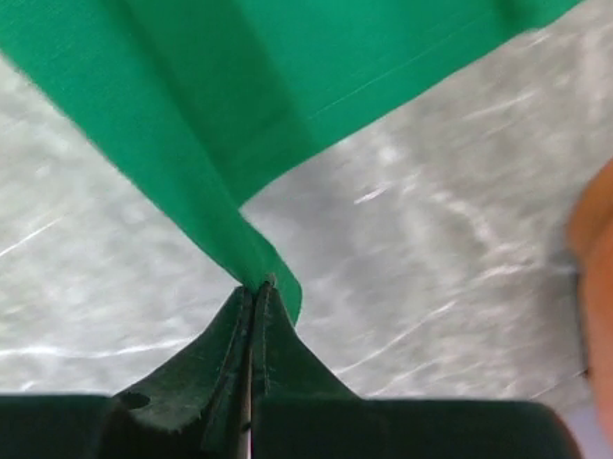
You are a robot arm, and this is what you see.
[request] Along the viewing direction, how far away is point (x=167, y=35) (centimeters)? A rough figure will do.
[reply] Its depth is about 17 cm.
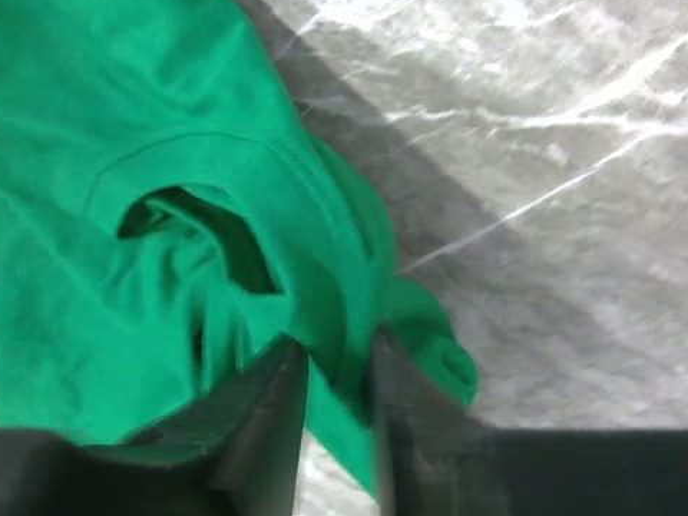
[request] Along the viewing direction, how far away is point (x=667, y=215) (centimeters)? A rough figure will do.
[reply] Its depth is about 20 cm.
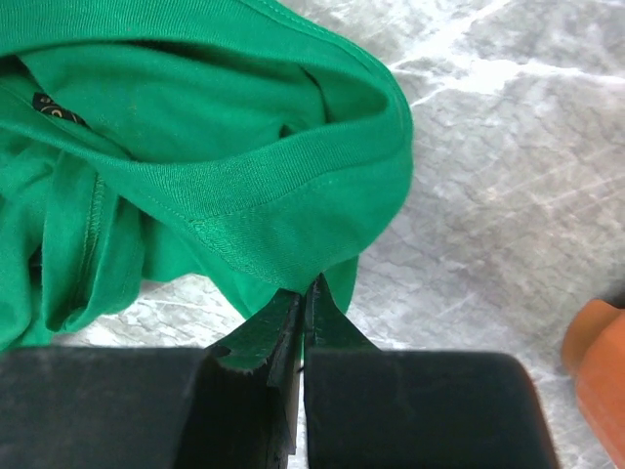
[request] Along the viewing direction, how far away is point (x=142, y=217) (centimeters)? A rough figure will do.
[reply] Its depth is about 18 cm.
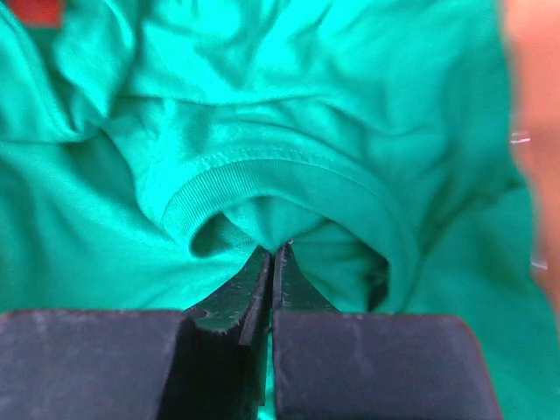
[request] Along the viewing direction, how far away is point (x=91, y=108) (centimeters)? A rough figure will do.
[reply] Its depth is about 14 cm.
